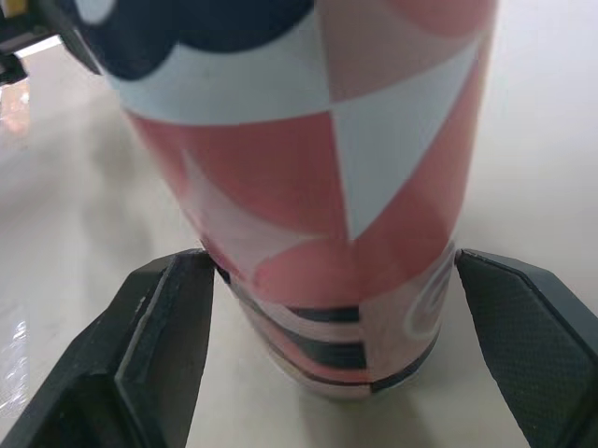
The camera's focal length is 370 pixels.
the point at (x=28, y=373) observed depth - 132 mm
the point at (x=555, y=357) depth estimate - 62 mm
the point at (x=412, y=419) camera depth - 97 mm
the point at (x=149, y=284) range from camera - 68 mm
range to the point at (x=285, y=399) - 107 mm
